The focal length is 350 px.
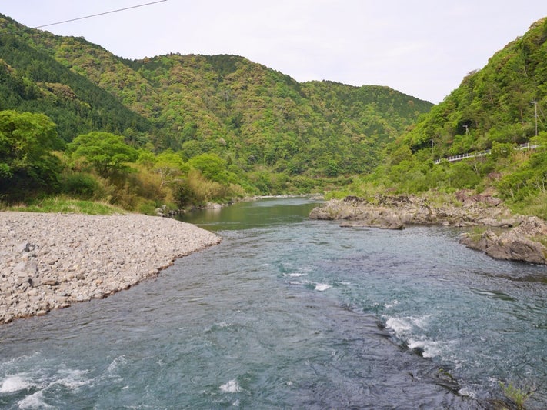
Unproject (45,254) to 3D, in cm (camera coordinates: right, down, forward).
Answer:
(-953, 205, 1489)

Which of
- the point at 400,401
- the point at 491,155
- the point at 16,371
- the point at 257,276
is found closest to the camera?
the point at 400,401

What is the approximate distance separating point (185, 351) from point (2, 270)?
8429 mm

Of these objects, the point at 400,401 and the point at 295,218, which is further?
the point at 295,218

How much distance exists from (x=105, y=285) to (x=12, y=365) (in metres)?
5.66

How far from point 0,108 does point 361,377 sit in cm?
6873

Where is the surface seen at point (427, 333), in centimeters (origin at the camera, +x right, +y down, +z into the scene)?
(397, 331, 910)

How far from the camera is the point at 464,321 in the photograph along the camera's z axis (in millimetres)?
9760

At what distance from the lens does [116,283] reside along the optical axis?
1364 centimetres

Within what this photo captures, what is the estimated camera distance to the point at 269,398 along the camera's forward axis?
6.52 meters

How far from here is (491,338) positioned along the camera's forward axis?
28.3 ft

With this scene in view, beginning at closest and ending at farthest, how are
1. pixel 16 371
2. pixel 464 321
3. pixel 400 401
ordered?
1. pixel 400 401
2. pixel 16 371
3. pixel 464 321

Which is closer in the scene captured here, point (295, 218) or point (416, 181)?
point (295, 218)

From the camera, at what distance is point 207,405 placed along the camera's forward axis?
635cm

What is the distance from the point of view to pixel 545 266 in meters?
15.6

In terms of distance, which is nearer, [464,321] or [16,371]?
[16,371]

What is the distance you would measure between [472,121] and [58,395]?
82.1 meters

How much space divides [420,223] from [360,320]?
2533 cm

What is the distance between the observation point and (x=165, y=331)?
9.56 metres

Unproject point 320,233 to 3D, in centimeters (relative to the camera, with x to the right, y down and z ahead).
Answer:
(386, 234, 2906)

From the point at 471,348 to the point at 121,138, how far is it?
1594 inches

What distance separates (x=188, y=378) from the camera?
7228 mm

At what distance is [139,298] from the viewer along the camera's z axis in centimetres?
1250
